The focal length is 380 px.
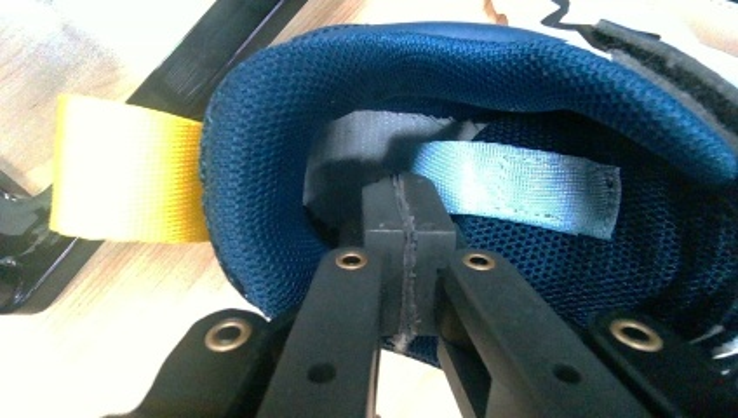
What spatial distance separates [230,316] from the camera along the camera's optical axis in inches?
2.55

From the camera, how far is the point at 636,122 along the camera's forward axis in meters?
0.091

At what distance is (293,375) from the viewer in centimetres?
5.1

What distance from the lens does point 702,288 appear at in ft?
0.316

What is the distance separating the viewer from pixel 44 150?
0.589ft

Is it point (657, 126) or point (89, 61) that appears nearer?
point (657, 126)

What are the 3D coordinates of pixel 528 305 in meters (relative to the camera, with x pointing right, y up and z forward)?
(0.027, -0.016, 0.064)

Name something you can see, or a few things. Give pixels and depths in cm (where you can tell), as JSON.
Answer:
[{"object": "light blue strip", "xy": [523, 187], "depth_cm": 12.4}, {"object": "blue mesh collar", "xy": [366, 79]}]

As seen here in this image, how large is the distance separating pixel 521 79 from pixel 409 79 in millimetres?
27

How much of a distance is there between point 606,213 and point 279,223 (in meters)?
0.098

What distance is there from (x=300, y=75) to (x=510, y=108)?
5.7cm

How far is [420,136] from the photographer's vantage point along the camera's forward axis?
0.136 m

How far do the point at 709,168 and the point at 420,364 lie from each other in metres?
0.113

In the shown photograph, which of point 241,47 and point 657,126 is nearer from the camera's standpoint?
point 657,126

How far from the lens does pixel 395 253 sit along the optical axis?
0.086 m

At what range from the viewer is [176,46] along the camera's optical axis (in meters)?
0.177

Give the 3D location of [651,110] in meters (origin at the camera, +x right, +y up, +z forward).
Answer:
(0.066, 0.023, 0.088)

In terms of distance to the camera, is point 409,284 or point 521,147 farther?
point 521,147
